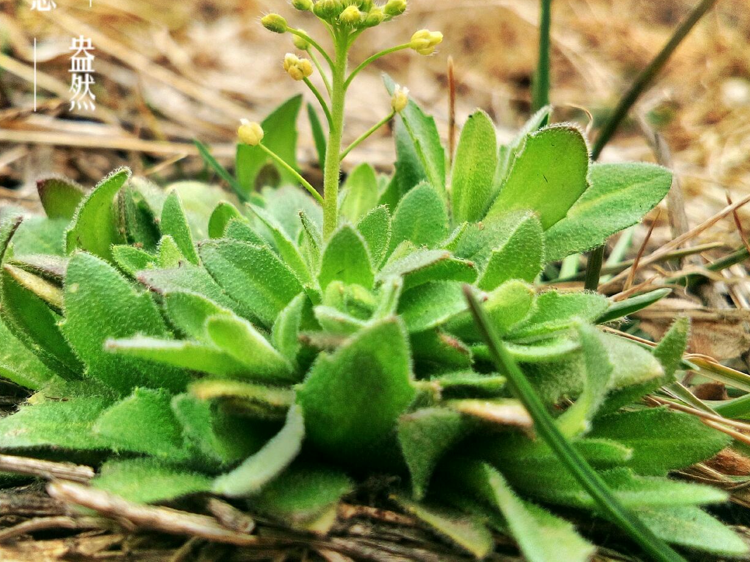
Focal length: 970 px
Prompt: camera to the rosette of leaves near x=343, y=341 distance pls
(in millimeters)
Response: 77 millimeters or so.

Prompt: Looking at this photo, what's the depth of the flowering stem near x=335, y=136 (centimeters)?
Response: Roughly 8.7 centimeters.

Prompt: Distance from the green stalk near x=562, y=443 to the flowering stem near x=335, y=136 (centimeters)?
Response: Roughly 3.4 centimeters.

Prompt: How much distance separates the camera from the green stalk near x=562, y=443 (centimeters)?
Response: Approximately 7.0 centimeters.

